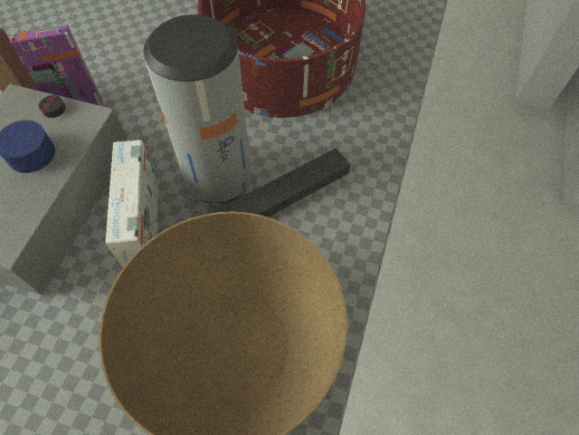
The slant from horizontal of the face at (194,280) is 48°.
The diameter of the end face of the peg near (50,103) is 1.7 centimeters.
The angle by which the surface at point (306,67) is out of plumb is 0°.
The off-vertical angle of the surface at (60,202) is 1°.
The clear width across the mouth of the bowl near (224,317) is 13.2 centimeters.
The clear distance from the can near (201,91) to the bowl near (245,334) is 4.4 centimeters.
